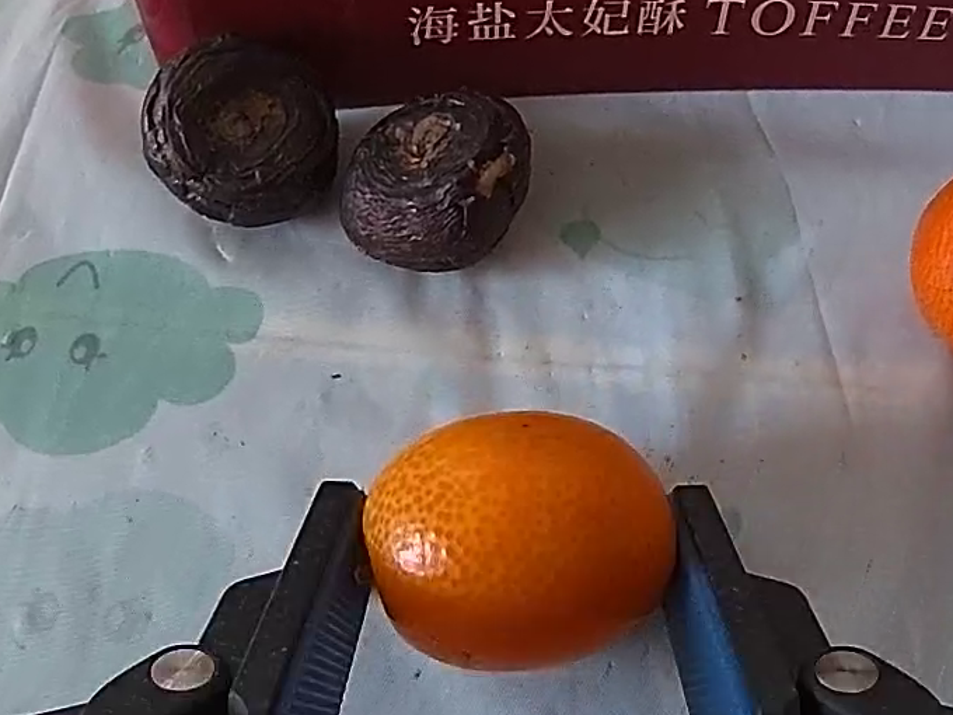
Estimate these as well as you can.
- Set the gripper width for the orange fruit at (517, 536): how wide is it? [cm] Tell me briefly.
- About 3.8 cm, judging by the image.
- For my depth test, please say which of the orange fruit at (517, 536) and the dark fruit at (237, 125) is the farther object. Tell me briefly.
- I'd go with the dark fruit.
